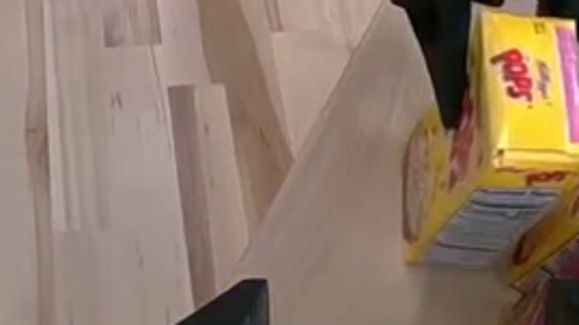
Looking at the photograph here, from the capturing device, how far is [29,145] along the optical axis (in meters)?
0.52

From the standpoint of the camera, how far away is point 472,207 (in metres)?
0.30

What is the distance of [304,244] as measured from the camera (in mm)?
357

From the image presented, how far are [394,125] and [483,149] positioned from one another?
11.9cm

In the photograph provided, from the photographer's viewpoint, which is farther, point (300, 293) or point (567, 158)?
point (300, 293)

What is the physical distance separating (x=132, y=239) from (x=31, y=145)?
10.4 cm

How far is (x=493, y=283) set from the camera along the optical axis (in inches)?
14.09

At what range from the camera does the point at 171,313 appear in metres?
0.48

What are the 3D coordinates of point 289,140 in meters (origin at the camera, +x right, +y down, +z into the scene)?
(0.001, -0.017, 0.552)

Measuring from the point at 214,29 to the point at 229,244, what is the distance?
191 mm

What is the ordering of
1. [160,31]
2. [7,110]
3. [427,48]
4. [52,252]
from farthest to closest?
[160,31] > [7,110] > [52,252] > [427,48]

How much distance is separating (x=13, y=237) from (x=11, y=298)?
42 millimetres

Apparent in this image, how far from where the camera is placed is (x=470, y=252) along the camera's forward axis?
34.7 centimetres

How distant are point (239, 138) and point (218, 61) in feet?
0.24

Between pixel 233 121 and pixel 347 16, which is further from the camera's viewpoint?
pixel 347 16

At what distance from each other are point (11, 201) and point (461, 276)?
0.32 metres

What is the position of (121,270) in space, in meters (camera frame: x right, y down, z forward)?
(-0.113, 0.074, 0.486)

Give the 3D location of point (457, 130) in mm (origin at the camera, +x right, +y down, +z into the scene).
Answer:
(78, -15, 320)

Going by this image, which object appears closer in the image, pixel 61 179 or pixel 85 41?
pixel 61 179

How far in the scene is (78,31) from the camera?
22.49 inches

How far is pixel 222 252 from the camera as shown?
19.76 inches

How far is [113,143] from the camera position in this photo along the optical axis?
0.53 meters

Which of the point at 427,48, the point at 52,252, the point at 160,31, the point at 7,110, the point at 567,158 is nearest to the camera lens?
the point at 567,158
